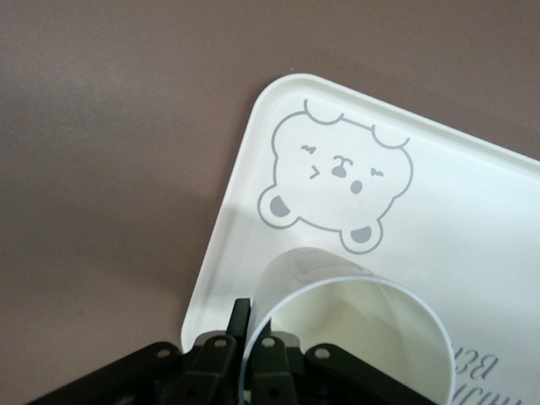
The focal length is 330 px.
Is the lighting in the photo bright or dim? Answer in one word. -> Dim
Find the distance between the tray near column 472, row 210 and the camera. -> 239 millimeters
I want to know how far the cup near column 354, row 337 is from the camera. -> 178 millimeters
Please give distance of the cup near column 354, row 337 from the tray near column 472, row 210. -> 137 millimeters
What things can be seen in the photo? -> A white tray with a bear drawing, a white cup and a black gripper are in view on a brown surface.
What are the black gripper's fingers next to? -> The gripper's fingers are at the rim of the white cup.
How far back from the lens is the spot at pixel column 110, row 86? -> 215 millimeters
